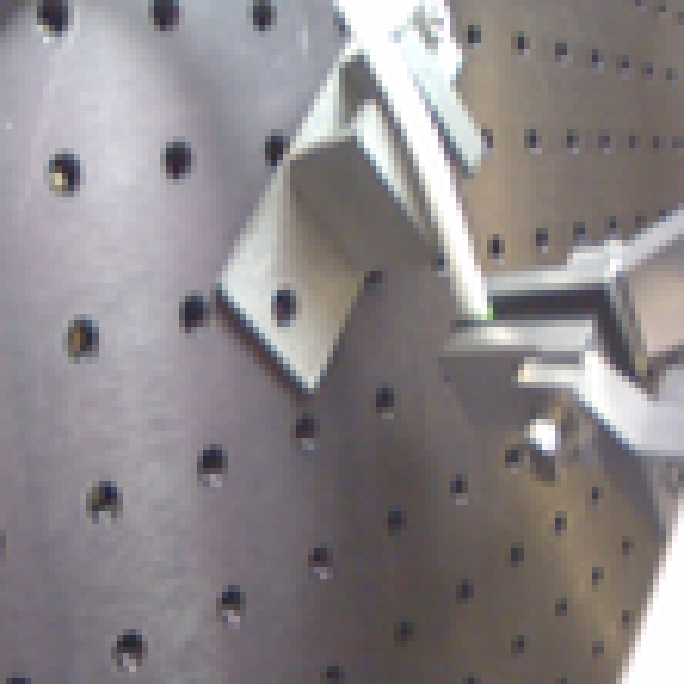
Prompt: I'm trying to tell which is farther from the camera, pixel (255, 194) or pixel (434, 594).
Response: pixel (434, 594)

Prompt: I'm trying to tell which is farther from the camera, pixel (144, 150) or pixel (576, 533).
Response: pixel (576, 533)

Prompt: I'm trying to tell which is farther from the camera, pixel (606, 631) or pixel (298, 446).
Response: pixel (606, 631)

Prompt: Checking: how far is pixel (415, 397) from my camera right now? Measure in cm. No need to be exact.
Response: 17

